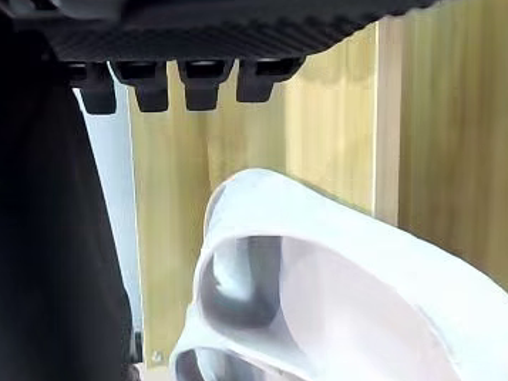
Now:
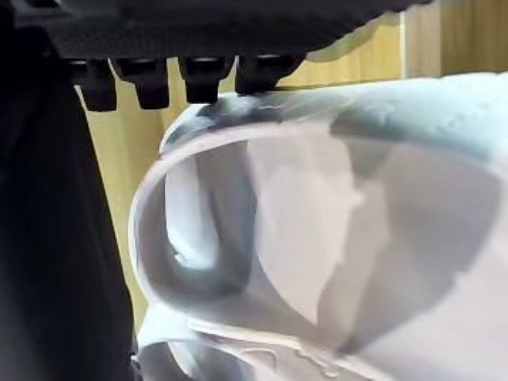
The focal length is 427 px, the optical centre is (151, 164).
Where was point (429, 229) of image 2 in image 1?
[360, 284]
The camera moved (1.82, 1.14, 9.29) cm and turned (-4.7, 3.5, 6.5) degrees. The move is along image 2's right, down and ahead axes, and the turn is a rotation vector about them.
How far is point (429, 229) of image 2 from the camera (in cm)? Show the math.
In image 1: (360, 284)
Lens distortion: small
With the camera's turn undone = (360, 284) rotated by (4.7, -3.5, -6.5) degrees = (335, 223)
Disparity in x = 335 − 429 = -94 px
Pixels from centre = 335 − 151 = 184 px
Depth = (focal length × move right − pixels from centre × move ahead) / disparity = (427 × 1.82 − 184 × 9.29) / (-94) = (777.14 − 1709.36) / (-94) = -932.22 / (-94) = 9.9 cm
